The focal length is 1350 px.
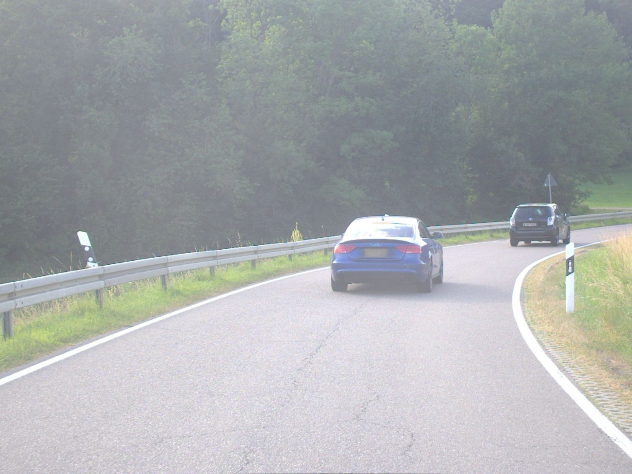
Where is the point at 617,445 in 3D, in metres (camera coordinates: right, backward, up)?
(2.01, -9.03, -1.38)

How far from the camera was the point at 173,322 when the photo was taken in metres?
18.1

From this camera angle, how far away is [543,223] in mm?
49508

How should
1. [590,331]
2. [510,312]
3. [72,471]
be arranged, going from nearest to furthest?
[72,471] < [590,331] < [510,312]

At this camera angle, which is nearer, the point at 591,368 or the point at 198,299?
the point at 591,368

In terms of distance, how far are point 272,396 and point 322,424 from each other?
4.32ft

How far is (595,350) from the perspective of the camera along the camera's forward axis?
1479 cm

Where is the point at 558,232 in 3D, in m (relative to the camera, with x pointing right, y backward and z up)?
(8.88, -49.48, 0.18)

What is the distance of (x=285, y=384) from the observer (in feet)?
39.0

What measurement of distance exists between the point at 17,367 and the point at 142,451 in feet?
16.1

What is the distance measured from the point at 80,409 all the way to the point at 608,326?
8344 mm

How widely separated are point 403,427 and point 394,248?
44.6ft

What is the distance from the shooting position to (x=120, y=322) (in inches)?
697

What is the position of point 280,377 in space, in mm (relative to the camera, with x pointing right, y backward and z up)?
(-325, -12364, -1276)

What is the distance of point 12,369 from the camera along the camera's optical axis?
12.9 m

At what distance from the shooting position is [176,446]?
28.8 feet

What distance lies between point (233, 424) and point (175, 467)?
172cm

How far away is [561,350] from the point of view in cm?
1503

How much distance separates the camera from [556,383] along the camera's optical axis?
12.2m

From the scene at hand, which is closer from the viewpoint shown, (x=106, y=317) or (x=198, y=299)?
(x=106, y=317)

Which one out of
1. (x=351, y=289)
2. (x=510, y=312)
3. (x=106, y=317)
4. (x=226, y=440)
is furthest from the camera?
(x=351, y=289)

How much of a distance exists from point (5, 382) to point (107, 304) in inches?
281

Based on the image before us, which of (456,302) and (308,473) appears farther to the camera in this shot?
(456,302)
